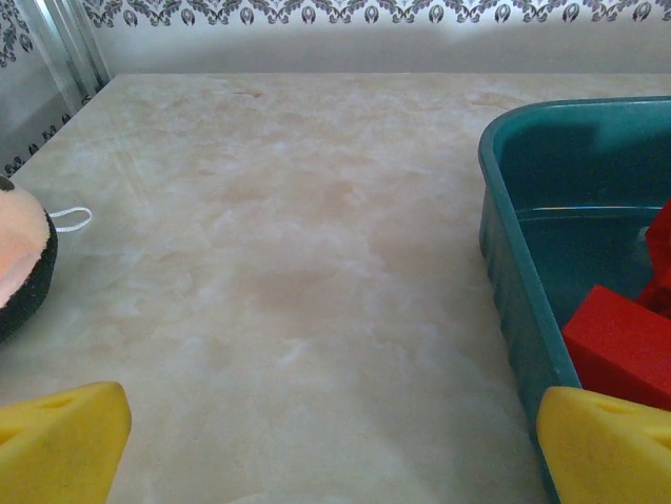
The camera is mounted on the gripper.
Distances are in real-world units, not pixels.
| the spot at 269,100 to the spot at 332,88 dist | 6 centimetres |
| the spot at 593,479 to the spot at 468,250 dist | 16 centimetres |
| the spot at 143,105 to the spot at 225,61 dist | 11 centimetres |
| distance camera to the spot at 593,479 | 8 centimetres |
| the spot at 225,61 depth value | 43 centimetres |
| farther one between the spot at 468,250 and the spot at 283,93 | the spot at 283,93 |
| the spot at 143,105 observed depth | 37 centimetres |
